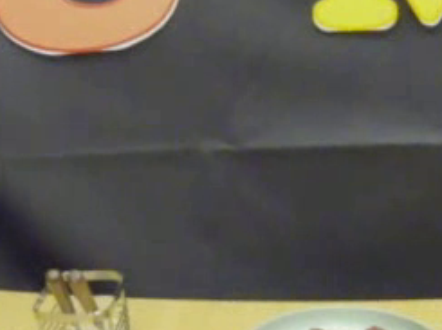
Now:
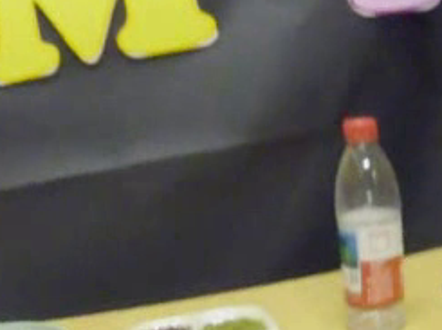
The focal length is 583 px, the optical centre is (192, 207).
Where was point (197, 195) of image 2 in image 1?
out of view
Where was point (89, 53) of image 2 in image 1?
[429, 15]
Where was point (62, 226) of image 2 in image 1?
[381, 198]
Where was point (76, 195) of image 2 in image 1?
[403, 168]
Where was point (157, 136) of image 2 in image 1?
out of view
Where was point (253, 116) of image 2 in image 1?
out of view
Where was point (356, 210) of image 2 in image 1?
out of view
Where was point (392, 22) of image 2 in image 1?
out of view
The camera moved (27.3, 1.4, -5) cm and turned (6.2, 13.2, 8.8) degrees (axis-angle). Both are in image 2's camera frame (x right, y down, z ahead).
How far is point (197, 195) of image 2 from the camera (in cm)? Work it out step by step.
Match in image 1: out of view, so can't triangulate
Estimated depth ≈ 87.4 cm
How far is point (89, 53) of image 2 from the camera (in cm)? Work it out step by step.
Match in image 1: (429, 15)
Lens distortion: too large to triangulate
Estimated depth ≈ 83.9 cm
